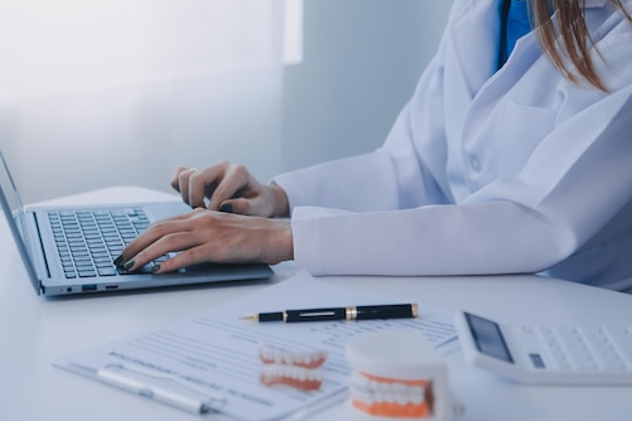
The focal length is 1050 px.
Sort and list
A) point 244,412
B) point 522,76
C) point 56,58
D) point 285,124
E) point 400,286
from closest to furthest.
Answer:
1. point 244,412
2. point 400,286
3. point 522,76
4. point 56,58
5. point 285,124

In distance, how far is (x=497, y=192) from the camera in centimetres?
119

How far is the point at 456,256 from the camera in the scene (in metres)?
1.15

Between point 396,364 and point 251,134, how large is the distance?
2.05 m

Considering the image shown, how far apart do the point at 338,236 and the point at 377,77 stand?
196 centimetres

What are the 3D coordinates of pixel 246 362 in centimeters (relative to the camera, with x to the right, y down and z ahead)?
(-6, 13, 88)

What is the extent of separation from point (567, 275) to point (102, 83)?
1324mm

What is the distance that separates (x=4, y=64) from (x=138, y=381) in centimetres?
140

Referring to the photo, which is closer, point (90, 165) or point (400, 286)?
point (400, 286)

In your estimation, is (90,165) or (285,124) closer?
(90,165)

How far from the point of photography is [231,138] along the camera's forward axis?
2.70 metres

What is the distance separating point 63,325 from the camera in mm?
997

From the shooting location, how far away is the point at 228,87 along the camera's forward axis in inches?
104

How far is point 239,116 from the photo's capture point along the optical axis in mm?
2708

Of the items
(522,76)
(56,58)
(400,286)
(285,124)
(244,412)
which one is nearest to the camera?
(244,412)

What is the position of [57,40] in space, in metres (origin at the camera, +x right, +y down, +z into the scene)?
(-0.53, -0.35, 2.18)

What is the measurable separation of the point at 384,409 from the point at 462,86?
2.68 feet

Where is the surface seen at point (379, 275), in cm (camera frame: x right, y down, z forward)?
(7, 7, 115)

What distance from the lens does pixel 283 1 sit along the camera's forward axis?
2.73 m

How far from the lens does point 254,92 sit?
2.73m

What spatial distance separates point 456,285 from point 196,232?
0.29 m

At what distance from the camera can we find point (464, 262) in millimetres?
1152
